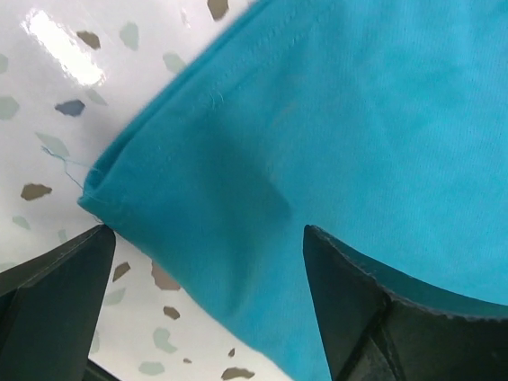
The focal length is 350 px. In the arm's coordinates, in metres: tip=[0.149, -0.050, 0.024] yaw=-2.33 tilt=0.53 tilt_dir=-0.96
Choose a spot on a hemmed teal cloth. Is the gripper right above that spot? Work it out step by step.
Hemmed teal cloth: pixel (344, 110)
Where the gripper would land: (204, 218)
Offset right in the picture ≈ 0.062 m
Offset up in the picture ≈ 0.049 m
Picture right, in the arm's axes = (cos(yaw), sin(yaw)) = (cos(-2.33), sin(-2.33)) = (-0.688, -0.725)
Picture up, in the arm's axes = (-sin(yaw), cos(yaw)) = (0.725, -0.688)
Move = offset right * picture right + offset up * picture up = 0.062 * (-0.688, -0.725) + 0.049 * (0.725, -0.688) = (-0.007, -0.079) m
Goal = tip + move = (0.149, -0.050) + (-0.007, -0.079) = (0.142, -0.129) m
Length of the move = sqrt((-0.007)^2 + (-0.079)^2) = 0.079 m
Lined up (within 0.02 m)? 0.079 >= 0.02, so no
